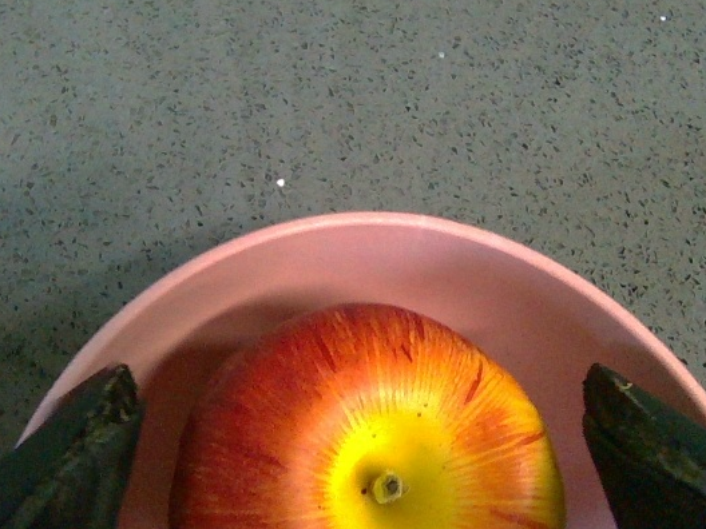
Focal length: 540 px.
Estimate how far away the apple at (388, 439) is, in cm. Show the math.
Physical size ≈ 6.2 cm
Edge pixels: (182, 439), (548, 439)
Apparent size = 548 − 182 = 366 px
Depth = focal length × physical size / apparent size = 540 × 6.2 / 366 = 9.1 cm
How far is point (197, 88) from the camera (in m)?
0.196
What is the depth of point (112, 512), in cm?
9.0
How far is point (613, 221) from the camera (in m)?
0.182
